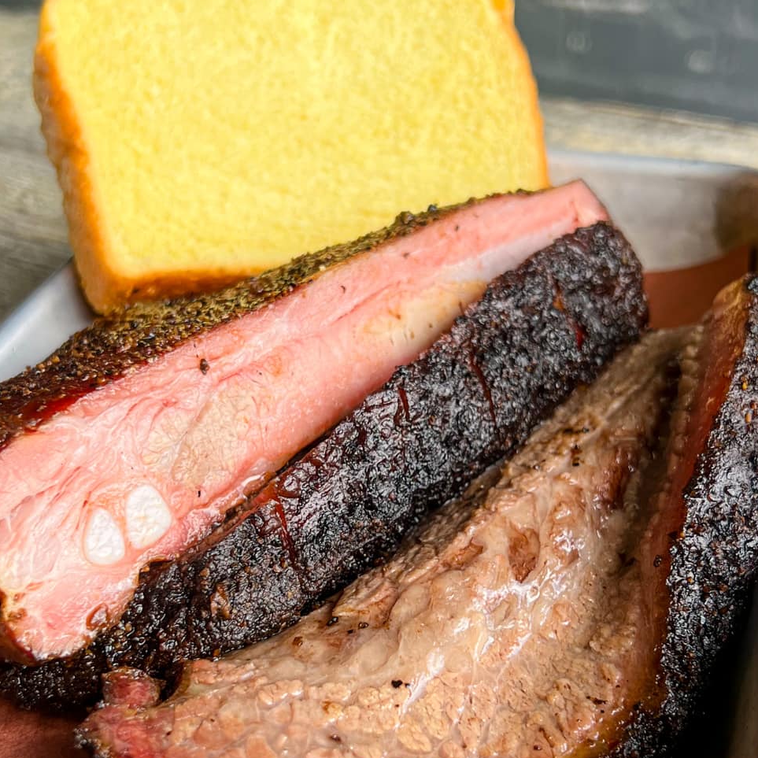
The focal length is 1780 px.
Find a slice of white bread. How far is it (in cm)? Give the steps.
Position in the image: (271, 99)
Edge pixels: (49, 142), (526, 57)
Size in the image = √((526 - 49)² + (142 - 57)²) = 485 px
Real size ≈ 10.8 cm
Depth = focal length · real size / size in the image = 1780 · 10.8 / 485 = 39.6 cm
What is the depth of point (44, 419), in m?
0.295
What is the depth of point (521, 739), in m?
0.274
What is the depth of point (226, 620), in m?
0.297
